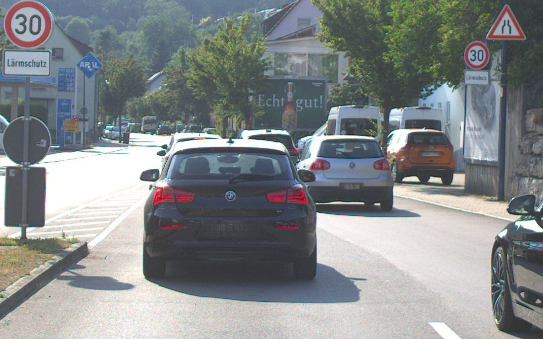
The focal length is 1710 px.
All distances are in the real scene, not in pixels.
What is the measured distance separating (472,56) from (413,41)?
5.77 ft

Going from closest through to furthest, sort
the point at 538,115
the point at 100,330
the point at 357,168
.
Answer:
the point at 100,330, the point at 357,168, the point at 538,115

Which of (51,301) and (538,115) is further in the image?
(538,115)

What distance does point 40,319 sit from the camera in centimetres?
1366

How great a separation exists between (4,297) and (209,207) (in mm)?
2811

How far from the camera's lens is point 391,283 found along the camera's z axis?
57.6 feet

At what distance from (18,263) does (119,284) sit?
1394 mm

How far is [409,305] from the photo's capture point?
50.2 ft

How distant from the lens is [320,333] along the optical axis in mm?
13003

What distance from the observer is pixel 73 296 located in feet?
51.5

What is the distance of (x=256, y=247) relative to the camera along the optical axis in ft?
53.7

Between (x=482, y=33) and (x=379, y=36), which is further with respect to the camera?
(x=379, y=36)

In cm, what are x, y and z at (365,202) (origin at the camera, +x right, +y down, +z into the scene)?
(178, 63, 3250)

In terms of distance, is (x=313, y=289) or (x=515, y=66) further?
(x=515, y=66)

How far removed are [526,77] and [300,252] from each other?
21775 mm

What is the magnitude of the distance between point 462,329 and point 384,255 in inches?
321

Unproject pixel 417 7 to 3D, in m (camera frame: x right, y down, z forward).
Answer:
(3.74, -4.13, 43.72)

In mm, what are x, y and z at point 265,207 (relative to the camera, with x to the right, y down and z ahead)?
(-55, 362, 16422)

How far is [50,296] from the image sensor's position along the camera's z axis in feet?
51.3

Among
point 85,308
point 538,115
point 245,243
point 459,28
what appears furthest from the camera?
point 459,28

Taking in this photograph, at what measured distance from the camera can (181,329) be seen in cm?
1305

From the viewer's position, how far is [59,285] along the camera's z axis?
16.7 metres

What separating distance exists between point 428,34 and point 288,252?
25.9m
